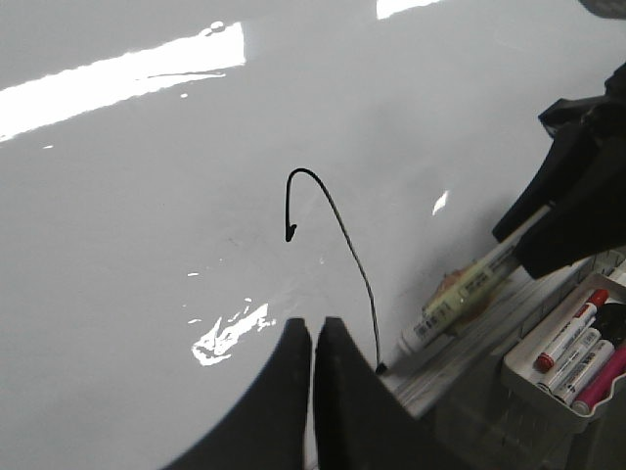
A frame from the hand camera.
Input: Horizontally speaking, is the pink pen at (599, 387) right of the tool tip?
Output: yes
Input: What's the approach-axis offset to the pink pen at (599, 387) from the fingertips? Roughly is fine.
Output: Roughly 0.26 m ahead of the tips.
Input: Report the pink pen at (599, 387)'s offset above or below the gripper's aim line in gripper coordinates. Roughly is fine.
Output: You'd move 0.23 m down.
